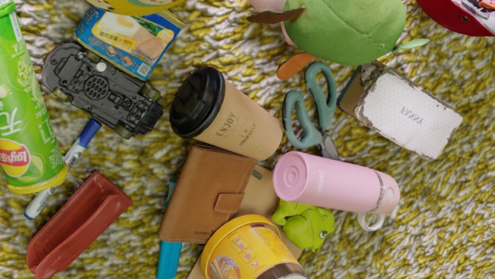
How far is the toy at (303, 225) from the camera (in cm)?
98.2
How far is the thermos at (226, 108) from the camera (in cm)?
87.0
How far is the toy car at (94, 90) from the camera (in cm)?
82.5
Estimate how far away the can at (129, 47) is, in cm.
80.5
